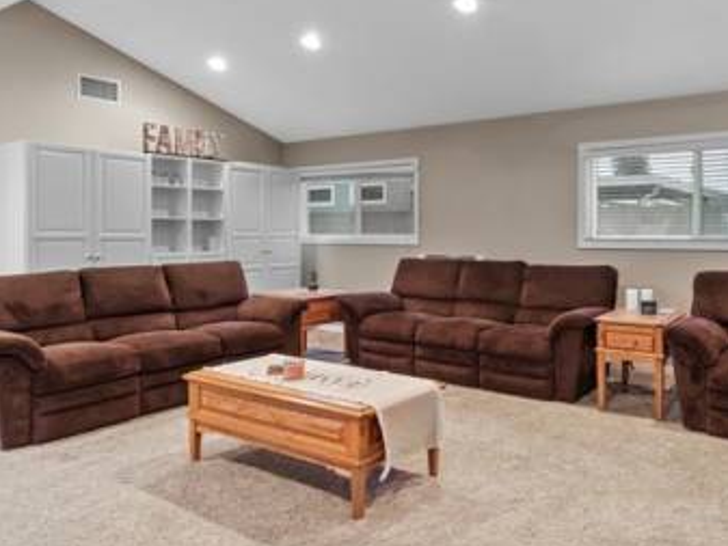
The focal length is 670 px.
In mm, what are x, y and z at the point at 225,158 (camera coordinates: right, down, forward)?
(-1515, -1339, 7825)

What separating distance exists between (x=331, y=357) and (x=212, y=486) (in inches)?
134

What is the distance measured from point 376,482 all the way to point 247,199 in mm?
4968

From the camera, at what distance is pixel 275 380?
11.4 ft

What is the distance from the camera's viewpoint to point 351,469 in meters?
2.96

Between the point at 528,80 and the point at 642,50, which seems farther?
the point at 528,80

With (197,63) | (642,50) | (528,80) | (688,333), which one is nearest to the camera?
(688,333)

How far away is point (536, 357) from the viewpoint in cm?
476

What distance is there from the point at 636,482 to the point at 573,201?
320 centimetres

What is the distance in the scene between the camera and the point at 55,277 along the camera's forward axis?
16.3 ft

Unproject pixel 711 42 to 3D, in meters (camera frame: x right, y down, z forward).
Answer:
(2.47, -1.64, 4.36)

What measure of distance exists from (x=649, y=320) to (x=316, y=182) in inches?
184

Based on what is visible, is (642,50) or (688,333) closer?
(688,333)

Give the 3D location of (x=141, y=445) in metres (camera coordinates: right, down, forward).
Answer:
(-1.21, 0.95, 4.01)

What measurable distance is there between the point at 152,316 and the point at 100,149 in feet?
6.74

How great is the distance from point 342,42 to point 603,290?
301cm

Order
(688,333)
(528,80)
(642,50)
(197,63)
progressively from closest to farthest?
(688,333) → (642,50) → (528,80) → (197,63)

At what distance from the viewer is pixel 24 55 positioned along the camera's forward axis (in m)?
6.33

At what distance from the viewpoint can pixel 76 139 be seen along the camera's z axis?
6.72 m

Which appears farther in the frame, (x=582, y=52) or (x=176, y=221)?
(x=176, y=221)

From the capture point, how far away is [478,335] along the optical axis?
16.9 ft

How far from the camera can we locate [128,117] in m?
7.10

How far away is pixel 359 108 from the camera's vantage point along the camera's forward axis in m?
6.88
